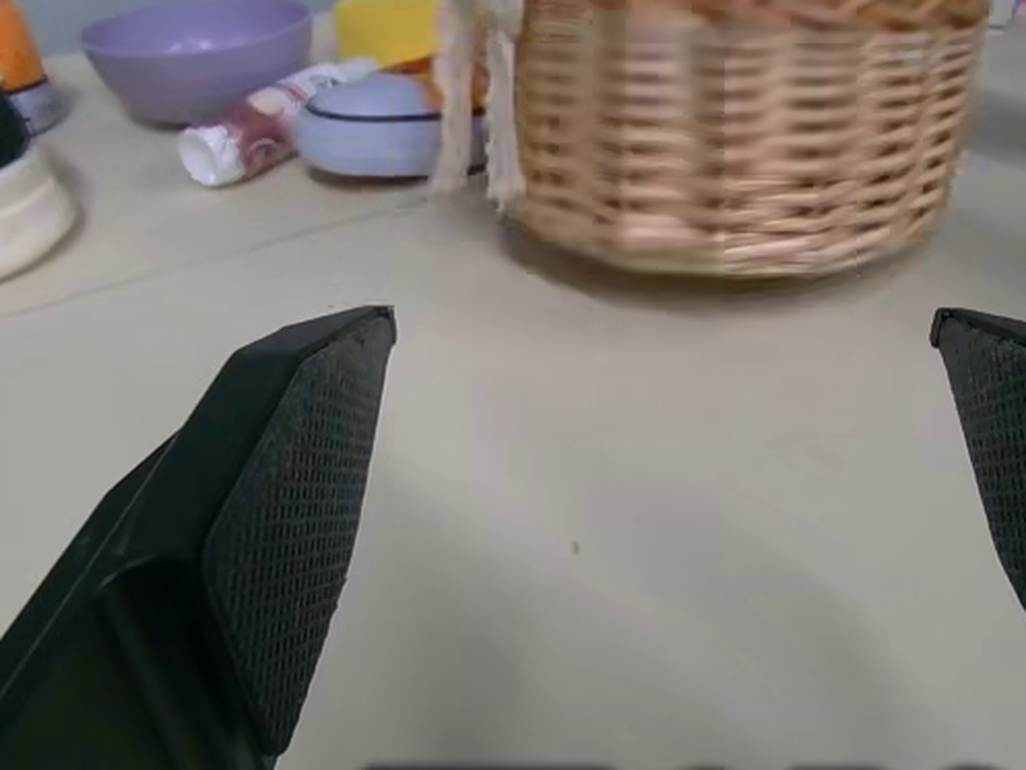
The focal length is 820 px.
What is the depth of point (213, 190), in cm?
41.2
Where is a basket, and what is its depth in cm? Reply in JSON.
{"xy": [735, 89], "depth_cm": 23.4}
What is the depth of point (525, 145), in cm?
26.8
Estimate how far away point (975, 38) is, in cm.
26.4
